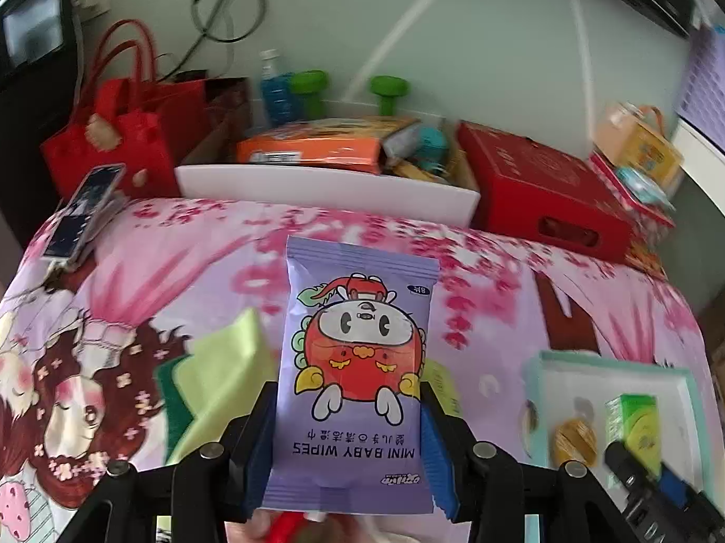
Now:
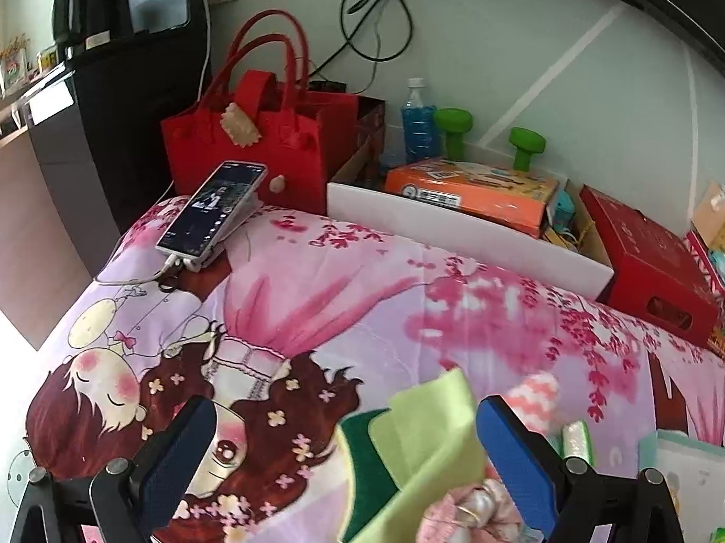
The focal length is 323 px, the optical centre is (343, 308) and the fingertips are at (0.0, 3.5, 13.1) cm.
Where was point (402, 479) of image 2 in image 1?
[199, 412]
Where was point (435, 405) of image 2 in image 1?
[230, 344]
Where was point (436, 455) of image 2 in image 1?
[224, 385]
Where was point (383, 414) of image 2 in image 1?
[186, 360]
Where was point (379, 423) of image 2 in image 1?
[183, 368]
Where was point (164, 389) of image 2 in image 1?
[48, 374]
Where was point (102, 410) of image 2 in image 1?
[10, 402]
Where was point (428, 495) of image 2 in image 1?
[218, 421]
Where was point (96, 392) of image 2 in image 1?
[5, 389]
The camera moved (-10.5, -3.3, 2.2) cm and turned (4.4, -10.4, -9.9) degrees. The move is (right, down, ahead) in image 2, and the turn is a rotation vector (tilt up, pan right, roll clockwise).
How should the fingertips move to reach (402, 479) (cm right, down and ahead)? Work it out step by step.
Match in image 1: (199, 412)
Lens distortion: too large to triangulate
Depth ≈ 17.6 cm
Right of the camera ≈ 3.6 cm
Down from the camera ≈ 10.5 cm
Offset = (right, down, depth) - fingertips = (3.6, 10.5, 17.6) - (0.0, 3.5, 13.1) = (3.6, 7.0, 4.5) cm
Between the fingers? no
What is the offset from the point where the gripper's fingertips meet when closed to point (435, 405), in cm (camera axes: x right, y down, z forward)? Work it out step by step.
Match in image 1: (230, 344)
Lens distortion: too large to triangulate
Depth ≈ 20.4 cm
Right of the camera ≈ 6.1 cm
Down from the camera ≈ 6.5 cm
Offset = (right, down, depth) - fingertips = (6.1, 6.5, 20.4) - (0.0, 3.5, 13.1) = (6.1, 3.0, 7.3) cm
Between the fingers? no
